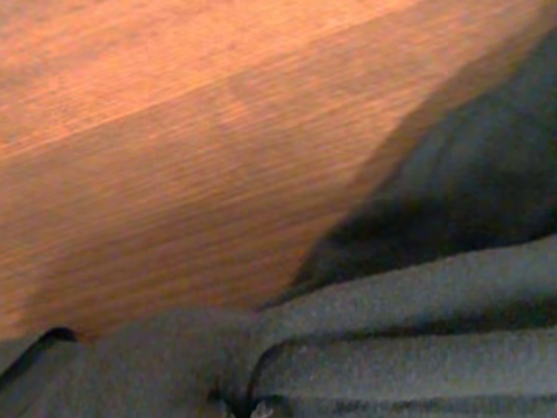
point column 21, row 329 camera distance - 9.3 inches
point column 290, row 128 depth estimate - 9.5 inches
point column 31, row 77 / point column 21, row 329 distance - 5.2 inches
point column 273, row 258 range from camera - 9.0 inches
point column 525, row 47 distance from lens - 9.3 inches
